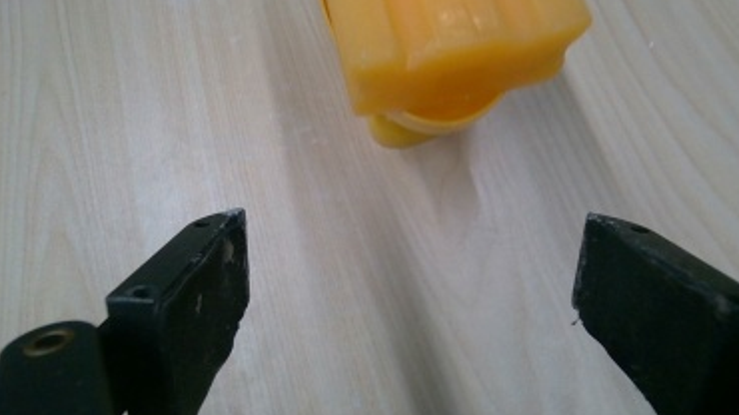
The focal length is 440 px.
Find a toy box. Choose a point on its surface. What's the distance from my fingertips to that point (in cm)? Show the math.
Where the fingertips would meet: pixel (402, 234), depth ≈ 11.2 cm
Toy box: pixel (450, 38), depth ≈ 11.9 cm
Ahead = object depth − fingertip depth = 11.9 − 11.2 = 0.7 cm
Right of the fingertips ≈ 1.4 cm
Down from the fingertips ≈ -5.3 cm
Straight-line distance = √(ahead² + right² + down²) = √(0.7² + 1.4² + (-5.3)²) = 5.5 cm
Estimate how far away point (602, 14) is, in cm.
22.3
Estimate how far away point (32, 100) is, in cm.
21.7
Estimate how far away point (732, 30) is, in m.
0.218
